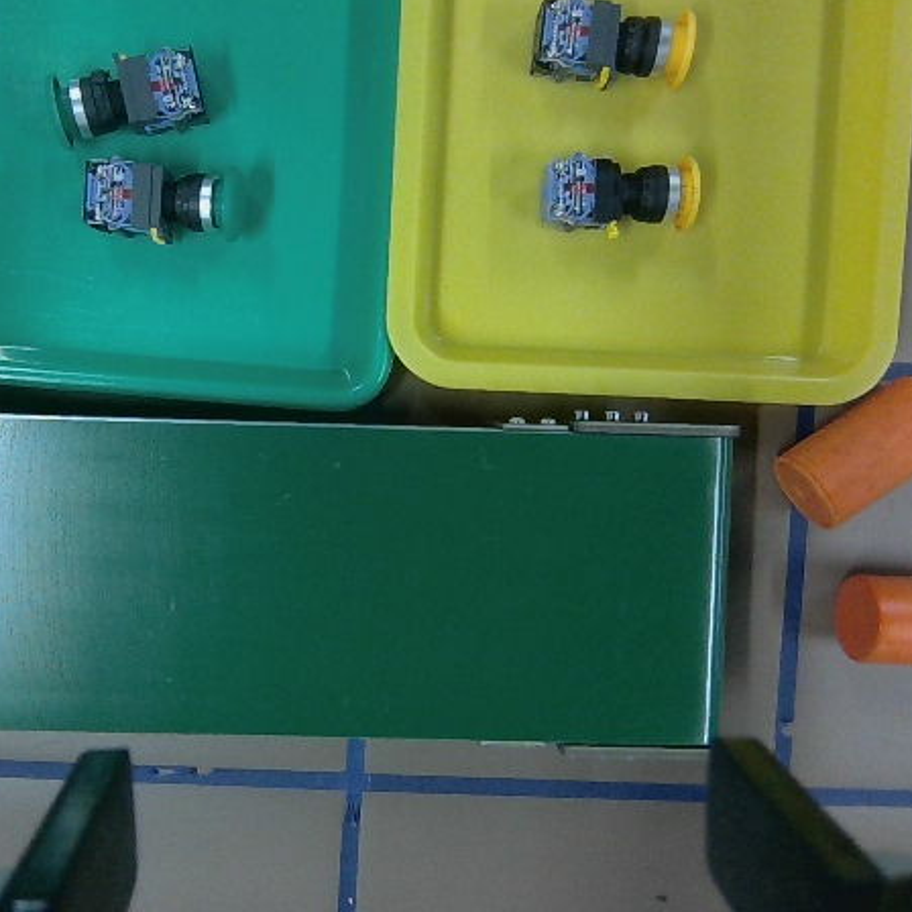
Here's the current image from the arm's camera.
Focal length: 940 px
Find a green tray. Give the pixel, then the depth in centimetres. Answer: (300, 283), 51.3 cm
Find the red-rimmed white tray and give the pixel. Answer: no red-rimmed white tray in view
